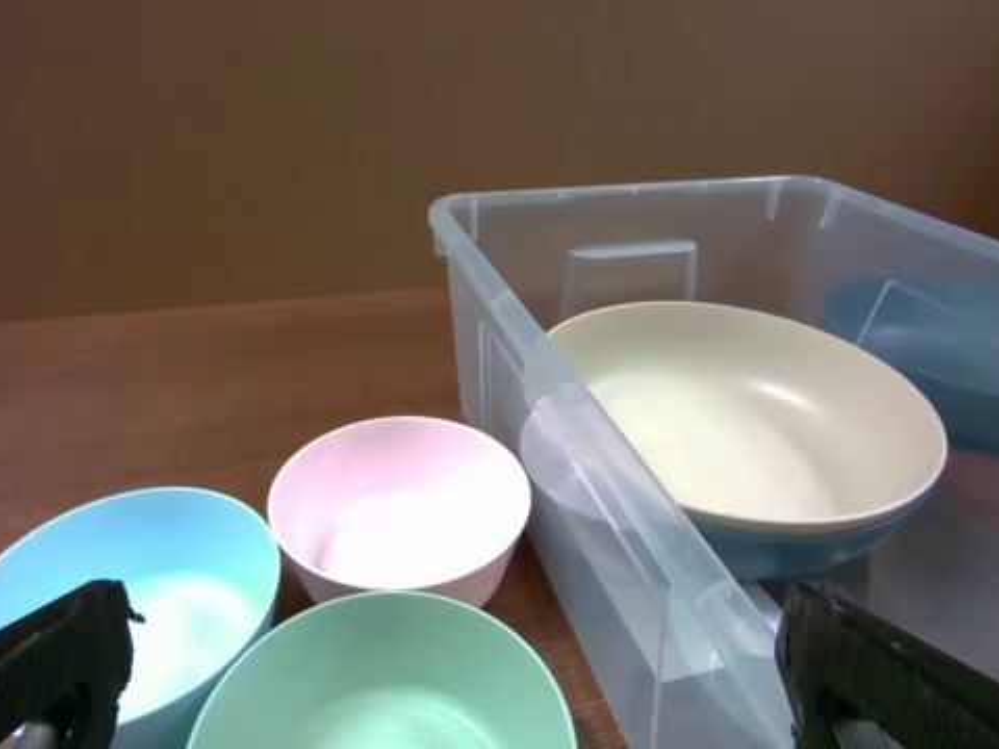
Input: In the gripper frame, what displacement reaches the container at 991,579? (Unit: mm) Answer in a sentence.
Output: The gripper should go 258 millimeters right, 158 millimeters down and 178 millimeters forward.
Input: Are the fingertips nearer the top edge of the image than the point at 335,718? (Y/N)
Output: Y.
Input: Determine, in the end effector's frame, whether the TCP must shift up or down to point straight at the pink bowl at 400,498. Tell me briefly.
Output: Move down.
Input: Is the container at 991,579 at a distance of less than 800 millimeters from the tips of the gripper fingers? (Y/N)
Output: Y
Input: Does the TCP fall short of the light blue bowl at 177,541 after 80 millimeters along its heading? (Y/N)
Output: Y
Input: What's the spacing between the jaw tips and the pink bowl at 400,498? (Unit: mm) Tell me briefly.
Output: approx 268 millimeters
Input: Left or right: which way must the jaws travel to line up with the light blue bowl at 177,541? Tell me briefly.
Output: Pretty sure it's left.
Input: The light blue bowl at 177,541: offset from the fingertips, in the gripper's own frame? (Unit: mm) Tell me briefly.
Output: You'd move 131 millimeters left, 135 millimeters down and 177 millimeters forward.
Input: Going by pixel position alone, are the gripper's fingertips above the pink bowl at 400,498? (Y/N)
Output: N.
